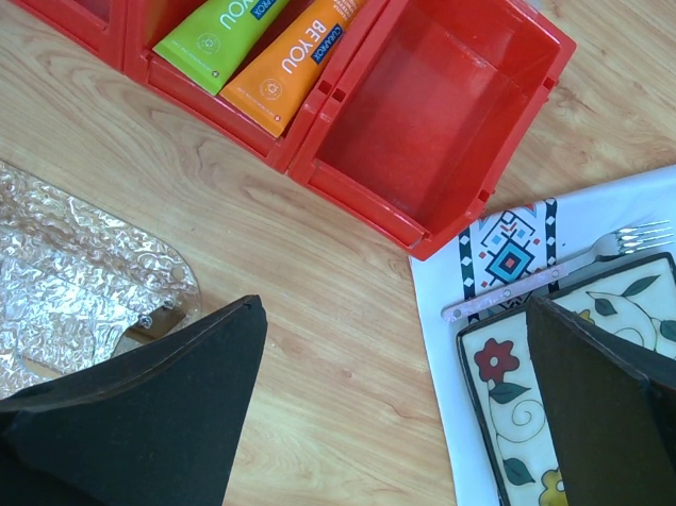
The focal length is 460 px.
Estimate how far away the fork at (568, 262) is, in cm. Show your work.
True size ≈ 21.9 cm
Opposite edges: (444, 308), (670, 226)
Apparent size = √((670 − 444)² + (308 − 226)²) = 240 px
Depth = focal length × true size ÷ apparent size = 460 × 21.9 ÷ 240 = 42.0 cm
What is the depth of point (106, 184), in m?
0.327
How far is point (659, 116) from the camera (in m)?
0.413
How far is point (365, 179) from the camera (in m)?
0.360
